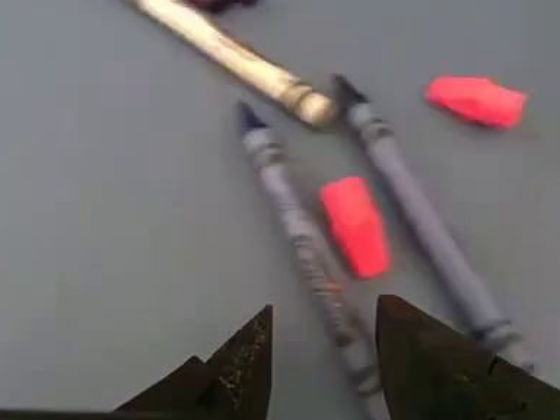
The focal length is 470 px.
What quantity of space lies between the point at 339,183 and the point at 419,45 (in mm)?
61

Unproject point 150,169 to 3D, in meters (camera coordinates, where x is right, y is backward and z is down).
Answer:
(-0.035, -0.128, -0.011)

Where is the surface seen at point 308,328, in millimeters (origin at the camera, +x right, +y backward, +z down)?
(7, -115, 29)

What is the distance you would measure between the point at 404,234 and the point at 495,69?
0.064 metres

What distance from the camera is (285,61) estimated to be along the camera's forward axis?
14.5 cm

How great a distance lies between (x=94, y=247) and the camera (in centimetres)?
11.9

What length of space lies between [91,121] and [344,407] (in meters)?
0.101

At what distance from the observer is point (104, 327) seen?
0.365ft

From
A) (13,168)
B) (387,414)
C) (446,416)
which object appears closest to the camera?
(446,416)

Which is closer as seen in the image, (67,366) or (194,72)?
(67,366)

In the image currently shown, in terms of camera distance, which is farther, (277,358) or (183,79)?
(183,79)

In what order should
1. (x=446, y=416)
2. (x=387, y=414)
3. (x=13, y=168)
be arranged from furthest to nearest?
(x=13, y=168) → (x=387, y=414) → (x=446, y=416)

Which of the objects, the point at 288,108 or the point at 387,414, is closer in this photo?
the point at 387,414

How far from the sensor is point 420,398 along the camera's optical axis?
78 millimetres

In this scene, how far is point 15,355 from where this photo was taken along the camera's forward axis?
0.352ft

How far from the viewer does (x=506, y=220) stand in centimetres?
13.1

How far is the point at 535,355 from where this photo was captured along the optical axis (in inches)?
4.61

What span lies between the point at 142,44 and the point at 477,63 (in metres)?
0.103

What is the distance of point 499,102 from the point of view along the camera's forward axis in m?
0.133

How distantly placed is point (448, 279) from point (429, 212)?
0.018m

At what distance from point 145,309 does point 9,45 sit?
0.091 metres

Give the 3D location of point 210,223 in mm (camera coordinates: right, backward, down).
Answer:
(-18, -123, 4)

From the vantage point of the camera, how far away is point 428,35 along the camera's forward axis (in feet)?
0.501
